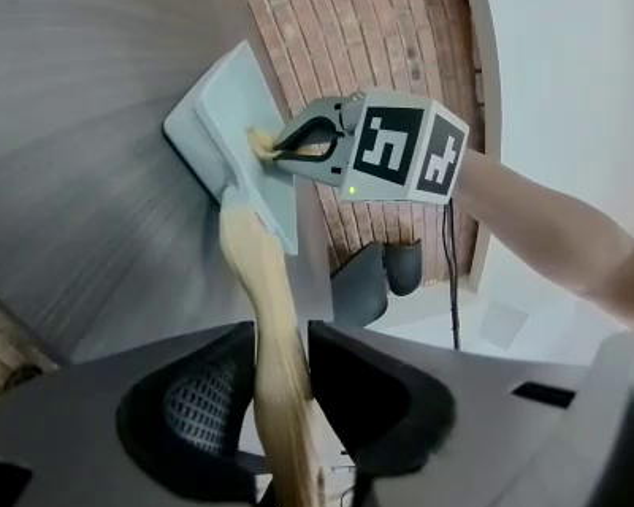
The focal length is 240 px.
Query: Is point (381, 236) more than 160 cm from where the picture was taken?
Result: no
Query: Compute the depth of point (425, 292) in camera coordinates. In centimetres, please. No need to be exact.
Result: 131 cm
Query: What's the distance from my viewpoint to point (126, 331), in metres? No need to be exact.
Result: 0.08 m
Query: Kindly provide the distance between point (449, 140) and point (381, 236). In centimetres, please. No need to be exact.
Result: 94 cm
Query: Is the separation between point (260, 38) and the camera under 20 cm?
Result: no
